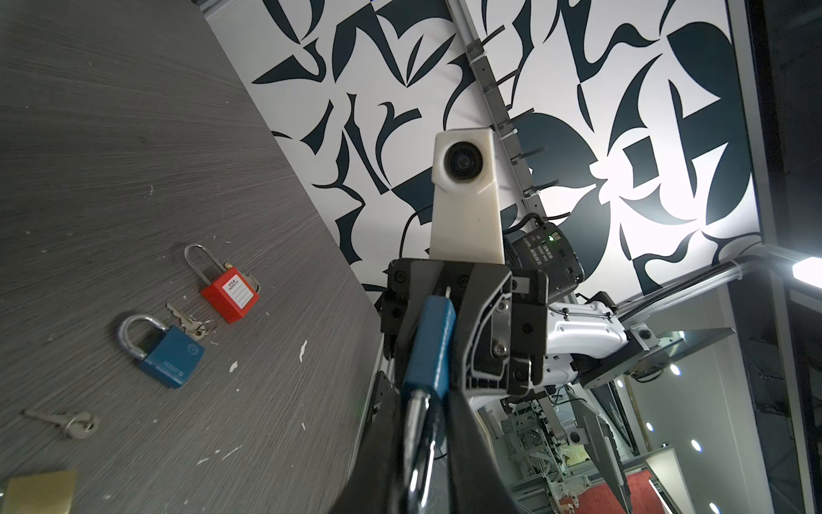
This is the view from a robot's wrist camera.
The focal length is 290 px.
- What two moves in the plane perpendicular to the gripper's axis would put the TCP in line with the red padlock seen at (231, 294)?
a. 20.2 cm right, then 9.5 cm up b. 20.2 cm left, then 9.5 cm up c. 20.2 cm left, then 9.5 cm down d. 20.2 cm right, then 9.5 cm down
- c
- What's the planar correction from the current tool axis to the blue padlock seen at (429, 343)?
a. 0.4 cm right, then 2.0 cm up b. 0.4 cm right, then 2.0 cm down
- a
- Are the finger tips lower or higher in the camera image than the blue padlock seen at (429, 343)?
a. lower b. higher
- a
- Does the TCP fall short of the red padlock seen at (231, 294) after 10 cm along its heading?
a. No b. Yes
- b
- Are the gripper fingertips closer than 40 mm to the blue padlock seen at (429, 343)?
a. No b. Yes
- b
